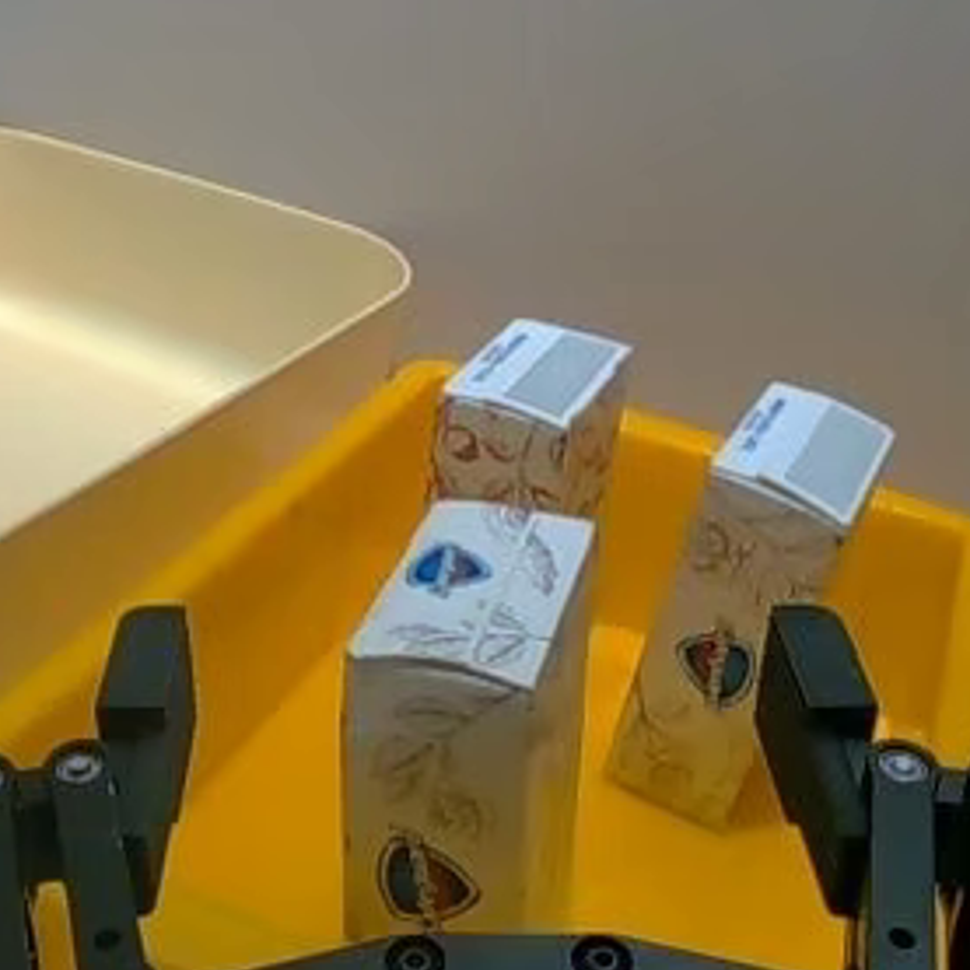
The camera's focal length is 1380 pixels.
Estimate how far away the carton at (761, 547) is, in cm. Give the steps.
Actual size: about 11.2 cm
Endpoints: (655, 798), (825, 398)
Size in the image = sqrt((825 - 655)^2 + (798 - 398)^2) = 435 px
Depth = focal length * actual size / size in the image = 1380 * 11.2 / 435 = 35.5 cm
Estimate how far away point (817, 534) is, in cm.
31.1
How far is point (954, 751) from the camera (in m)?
0.286
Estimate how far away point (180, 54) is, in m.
0.537
